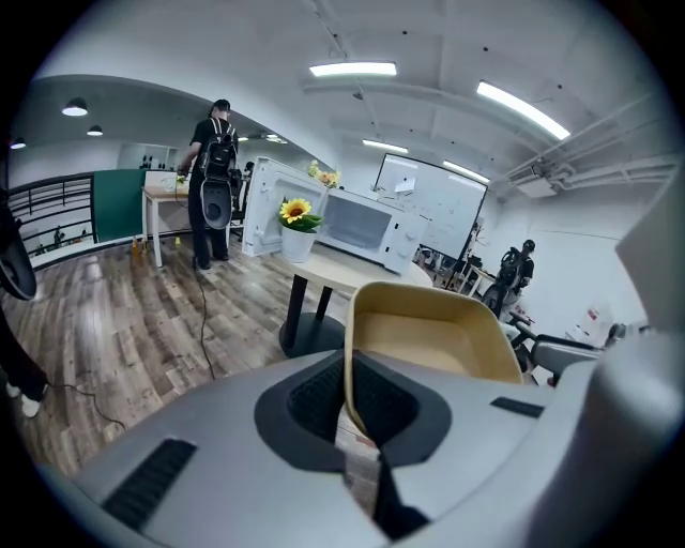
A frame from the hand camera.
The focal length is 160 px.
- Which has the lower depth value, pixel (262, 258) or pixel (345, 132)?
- I'd say pixel (262, 258).
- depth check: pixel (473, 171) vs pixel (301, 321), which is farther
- Pixel (473, 171), by depth.
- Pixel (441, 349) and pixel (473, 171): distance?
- The distance is about 15.3 feet.
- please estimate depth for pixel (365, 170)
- I'd estimate 13.9 feet.
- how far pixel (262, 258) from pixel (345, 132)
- Somewhere around 14.9 feet.
